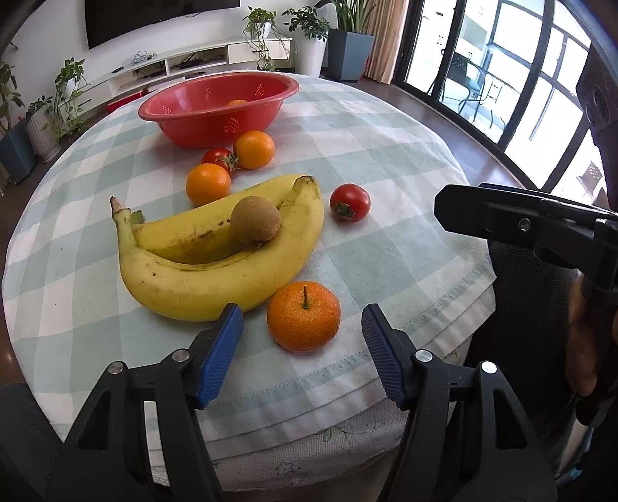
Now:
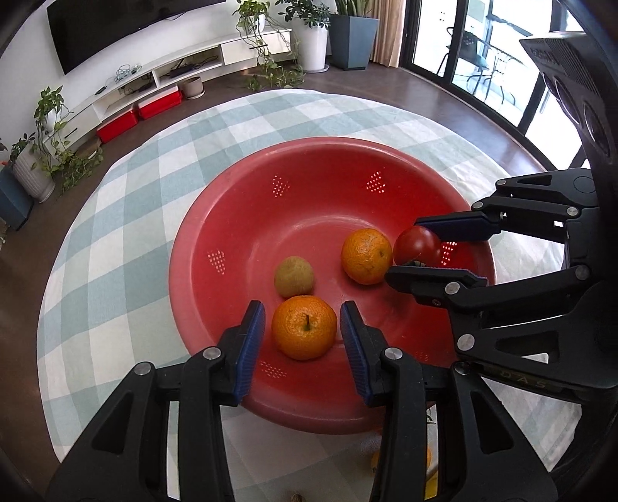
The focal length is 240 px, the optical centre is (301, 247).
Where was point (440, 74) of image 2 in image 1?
[429, 93]
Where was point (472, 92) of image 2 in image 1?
[458, 111]
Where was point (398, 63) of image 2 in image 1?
[391, 81]
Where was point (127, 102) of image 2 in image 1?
[138, 84]
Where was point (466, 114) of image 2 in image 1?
[446, 128]
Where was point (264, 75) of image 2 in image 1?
hidden
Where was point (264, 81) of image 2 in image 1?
hidden
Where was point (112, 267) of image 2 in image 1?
[110, 136]
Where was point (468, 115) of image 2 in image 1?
[448, 130]
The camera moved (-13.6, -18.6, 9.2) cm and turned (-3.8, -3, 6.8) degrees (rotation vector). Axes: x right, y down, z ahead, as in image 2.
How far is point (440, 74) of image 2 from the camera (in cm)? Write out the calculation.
Same point in image 1: (429, 93)
Lens distortion: too large to triangulate
Estimated depth: about 157.0 cm
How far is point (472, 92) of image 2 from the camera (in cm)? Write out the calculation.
Same point in image 1: (458, 111)
Lens distortion: too large to triangulate
Estimated depth: about 141.0 cm
